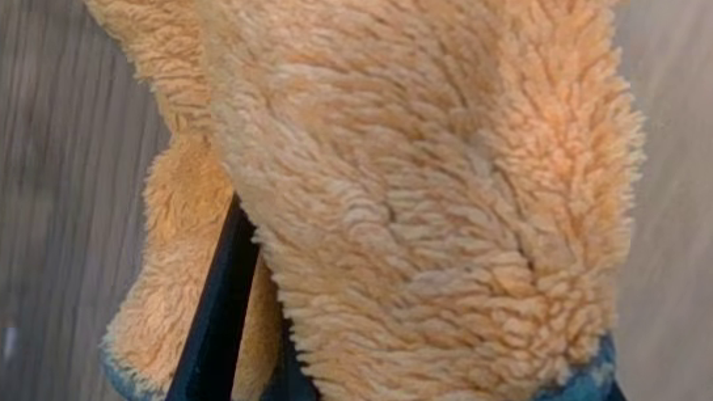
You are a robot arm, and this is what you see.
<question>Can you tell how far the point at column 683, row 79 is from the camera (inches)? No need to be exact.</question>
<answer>That's 15 inches.</answer>
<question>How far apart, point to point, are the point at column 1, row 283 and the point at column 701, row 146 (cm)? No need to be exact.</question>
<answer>34 centimetres or so.</answer>
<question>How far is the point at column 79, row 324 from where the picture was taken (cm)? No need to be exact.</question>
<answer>42 centimetres from the camera.</answer>
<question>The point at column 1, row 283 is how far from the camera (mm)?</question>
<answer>400 millimetres.</answer>
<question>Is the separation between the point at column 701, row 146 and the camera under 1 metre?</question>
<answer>Yes.</answer>
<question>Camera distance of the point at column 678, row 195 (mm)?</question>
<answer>The point at column 678, row 195 sits about 413 millimetres away.</answer>
